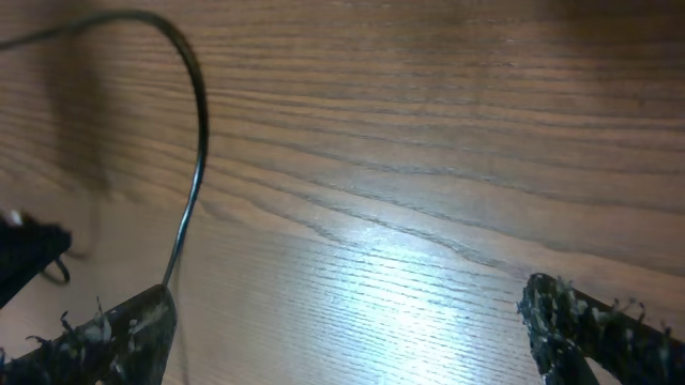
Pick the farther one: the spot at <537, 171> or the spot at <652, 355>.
the spot at <537, 171>
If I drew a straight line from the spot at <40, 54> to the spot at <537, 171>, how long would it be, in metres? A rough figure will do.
about 0.38 m
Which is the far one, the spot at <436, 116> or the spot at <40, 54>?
the spot at <40, 54>
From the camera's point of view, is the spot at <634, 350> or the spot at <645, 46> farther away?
the spot at <645, 46>
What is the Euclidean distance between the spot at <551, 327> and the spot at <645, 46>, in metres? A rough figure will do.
about 0.14 m
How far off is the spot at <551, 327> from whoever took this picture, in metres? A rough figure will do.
about 0.08 m
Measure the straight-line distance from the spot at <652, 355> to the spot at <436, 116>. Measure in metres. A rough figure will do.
about 0.14 m
